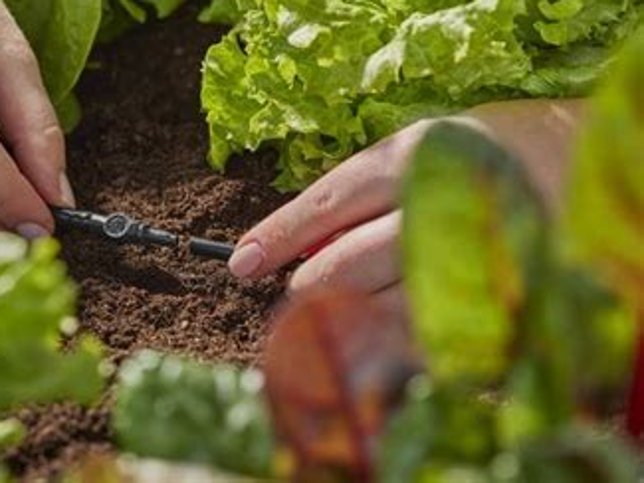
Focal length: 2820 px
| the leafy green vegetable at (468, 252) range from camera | 37.1 inches |
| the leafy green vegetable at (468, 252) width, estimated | 1.9 inches |
